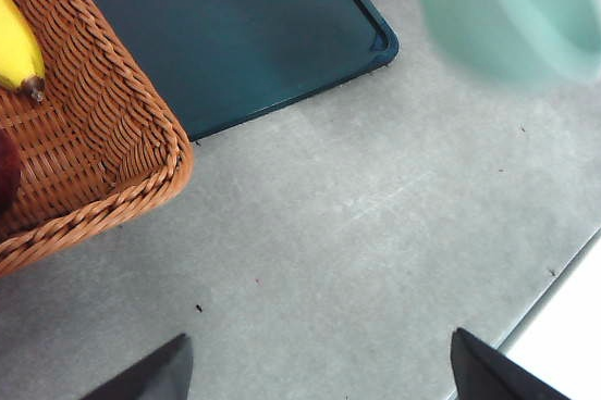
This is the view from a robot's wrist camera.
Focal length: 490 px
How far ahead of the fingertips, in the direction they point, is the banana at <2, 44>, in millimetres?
191 mm
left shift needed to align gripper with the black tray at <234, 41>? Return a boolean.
true
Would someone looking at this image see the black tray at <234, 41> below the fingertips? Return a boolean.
false
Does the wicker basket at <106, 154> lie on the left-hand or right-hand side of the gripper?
left
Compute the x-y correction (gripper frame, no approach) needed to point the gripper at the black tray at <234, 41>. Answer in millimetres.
left by 74 mm, up by 71 mm
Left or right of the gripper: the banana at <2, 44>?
left
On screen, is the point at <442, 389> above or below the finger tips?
below
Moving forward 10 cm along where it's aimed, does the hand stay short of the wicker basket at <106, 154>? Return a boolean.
true
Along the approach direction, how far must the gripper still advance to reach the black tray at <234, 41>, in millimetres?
329 mm
